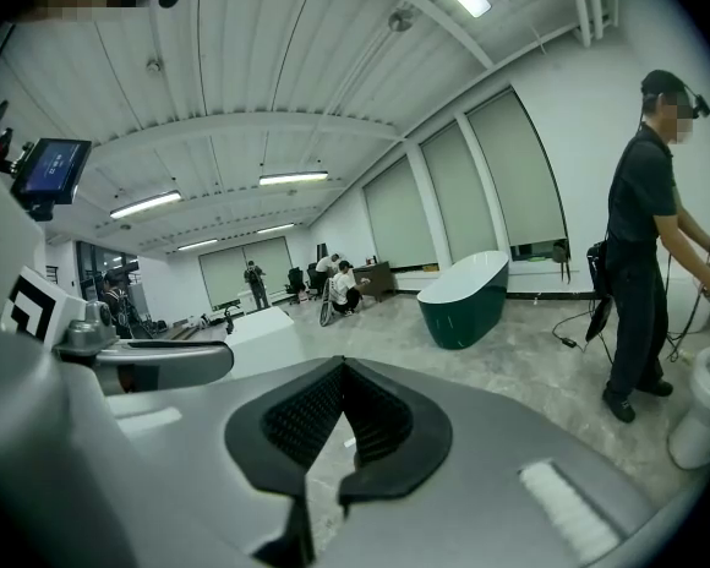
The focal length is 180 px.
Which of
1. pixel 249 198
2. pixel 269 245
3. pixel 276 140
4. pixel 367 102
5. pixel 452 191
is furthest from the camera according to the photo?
pixel 269 245

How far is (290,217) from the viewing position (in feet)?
16.276

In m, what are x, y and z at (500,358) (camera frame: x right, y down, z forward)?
(1.134, 0.601, 1.213)

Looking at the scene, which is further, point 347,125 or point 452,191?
point 452,191

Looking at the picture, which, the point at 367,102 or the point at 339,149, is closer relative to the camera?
the point at 367,102

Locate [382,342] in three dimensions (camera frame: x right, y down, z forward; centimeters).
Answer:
(32.0, 67.7, 211.0)

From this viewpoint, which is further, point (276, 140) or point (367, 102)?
point (276, 140)

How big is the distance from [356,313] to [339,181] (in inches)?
116.76

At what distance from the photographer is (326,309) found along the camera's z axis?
3257mm

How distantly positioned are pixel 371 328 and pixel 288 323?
4.017 ft

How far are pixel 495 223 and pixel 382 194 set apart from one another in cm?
225.9

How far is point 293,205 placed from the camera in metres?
4.610

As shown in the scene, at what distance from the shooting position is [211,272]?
15.116 ft

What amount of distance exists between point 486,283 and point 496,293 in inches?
9.32

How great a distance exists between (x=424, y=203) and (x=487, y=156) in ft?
3.840

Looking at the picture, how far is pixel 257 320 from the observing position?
212.4 cm

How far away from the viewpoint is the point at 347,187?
395.3 cm

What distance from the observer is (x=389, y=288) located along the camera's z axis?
3.829 meters

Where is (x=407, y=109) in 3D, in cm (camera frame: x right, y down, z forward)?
(76.0, -241.5, 189.8)

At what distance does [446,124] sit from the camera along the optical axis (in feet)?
6.314

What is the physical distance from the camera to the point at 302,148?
7.557 ft

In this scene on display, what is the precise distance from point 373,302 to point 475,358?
2516 millimetres

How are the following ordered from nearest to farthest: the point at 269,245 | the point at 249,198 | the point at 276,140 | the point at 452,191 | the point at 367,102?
the point at 367,102 → the point at 276,140 → the point at 452,191 → the point at 249,198 → the point at 269,245
